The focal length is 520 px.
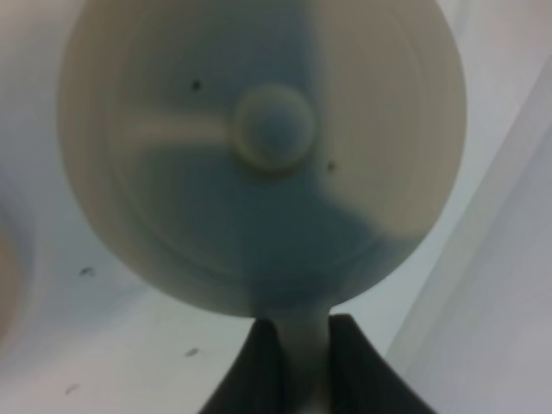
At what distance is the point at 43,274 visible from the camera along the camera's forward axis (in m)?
0.190

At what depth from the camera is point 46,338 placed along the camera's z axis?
0.208 metres

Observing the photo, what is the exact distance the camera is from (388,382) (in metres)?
0.086

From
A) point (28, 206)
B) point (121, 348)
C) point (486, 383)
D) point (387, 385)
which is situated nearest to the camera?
point (387, 385)

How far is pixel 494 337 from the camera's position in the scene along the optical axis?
39.4 cm

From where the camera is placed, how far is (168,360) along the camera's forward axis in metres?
0.261

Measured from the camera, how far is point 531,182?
35.6cm

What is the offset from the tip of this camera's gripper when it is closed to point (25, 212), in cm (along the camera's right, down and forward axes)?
(-8.6, -3.0, 5.2)

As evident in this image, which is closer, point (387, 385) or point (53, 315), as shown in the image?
point (387, 385)

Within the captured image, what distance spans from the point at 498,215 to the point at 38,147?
308 mm

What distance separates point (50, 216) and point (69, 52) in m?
0.057

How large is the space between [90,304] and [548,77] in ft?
0.914

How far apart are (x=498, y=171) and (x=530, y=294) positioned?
0.099 m

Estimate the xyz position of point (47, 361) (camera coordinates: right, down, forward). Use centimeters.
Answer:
(-9.3, 6.2, 21.6)

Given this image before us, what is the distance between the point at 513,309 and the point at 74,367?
0.304 m

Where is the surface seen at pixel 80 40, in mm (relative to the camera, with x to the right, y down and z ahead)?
(-55, -48, 149)

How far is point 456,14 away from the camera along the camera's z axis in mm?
237

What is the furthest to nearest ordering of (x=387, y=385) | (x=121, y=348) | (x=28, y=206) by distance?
(x=121, y=348)
(x=28, y=206)
(x=387, y=385)

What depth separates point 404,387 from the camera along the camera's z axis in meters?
0.086

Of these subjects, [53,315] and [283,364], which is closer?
[283,364]

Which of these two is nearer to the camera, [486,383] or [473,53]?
[473,53]

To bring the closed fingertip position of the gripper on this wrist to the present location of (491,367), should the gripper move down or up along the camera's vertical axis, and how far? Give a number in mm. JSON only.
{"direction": "down", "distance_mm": 89}

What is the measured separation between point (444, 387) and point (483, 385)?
0.097ft

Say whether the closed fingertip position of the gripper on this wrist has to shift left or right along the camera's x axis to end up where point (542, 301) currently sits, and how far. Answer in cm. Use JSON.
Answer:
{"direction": "right", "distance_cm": 18.5}

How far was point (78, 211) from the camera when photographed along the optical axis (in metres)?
0.181

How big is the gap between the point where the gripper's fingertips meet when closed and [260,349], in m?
0.022

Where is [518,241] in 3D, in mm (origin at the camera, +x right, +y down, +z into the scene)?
(172, 22, 370)
